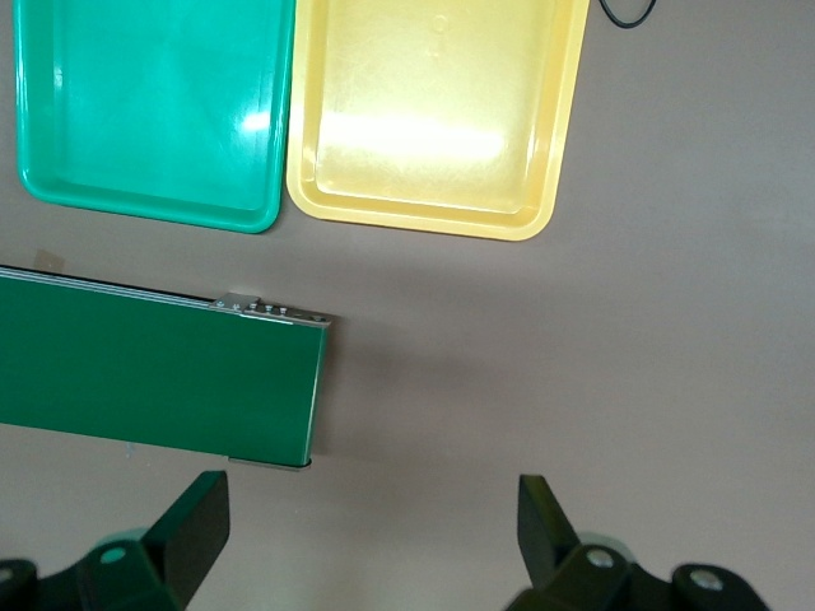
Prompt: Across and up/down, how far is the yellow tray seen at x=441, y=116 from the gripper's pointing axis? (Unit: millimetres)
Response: 45 to the right / 212 up

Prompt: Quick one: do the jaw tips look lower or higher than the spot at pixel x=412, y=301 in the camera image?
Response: lower

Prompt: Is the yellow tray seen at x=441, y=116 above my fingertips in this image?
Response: yes

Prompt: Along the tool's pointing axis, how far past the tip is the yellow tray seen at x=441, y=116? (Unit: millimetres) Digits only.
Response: 355

